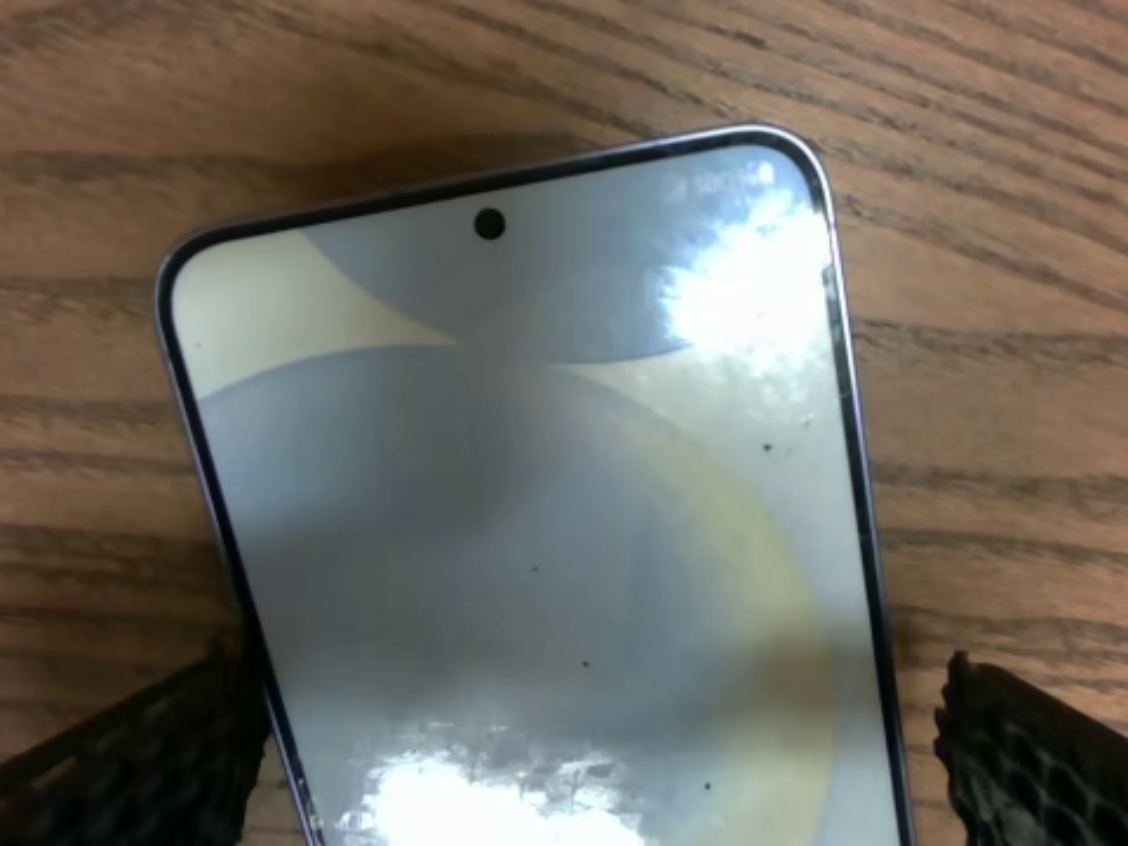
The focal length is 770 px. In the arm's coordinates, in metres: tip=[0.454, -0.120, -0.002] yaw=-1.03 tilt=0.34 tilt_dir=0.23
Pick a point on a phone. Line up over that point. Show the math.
Phone: pixel (515, 377)
Going straight down, the gripper lands at: (596, 670)
Gap right in the picture ≈ -0.010 m
Gap up in the picture ≈ 0.040 m
Picture right, in the arm's axes = (cos(yaw), sin(yaw)) = (cos(-1.03), sin(-1.03)) = (0.515, -0.857)
Picture up, in the arm's axes = (-sin(yaw), cos(yaw)) = (0.857, 0.515)
Move = gap right × picture right + gap up × picture up = -0.010 × (0.515, -0.857) + 0.040 × (0.857, 0.515) = (0.029, 0.029) m
Target = tip + move = (0.454, -0.120) + (0.029, 0.029) = (0.483, -0.091) m
Distance to move = √(0.029² + 0.029²) = 0.041 m
Lined up before moving (within 0.02 m)? 0.041 ≥ 0.02, so no
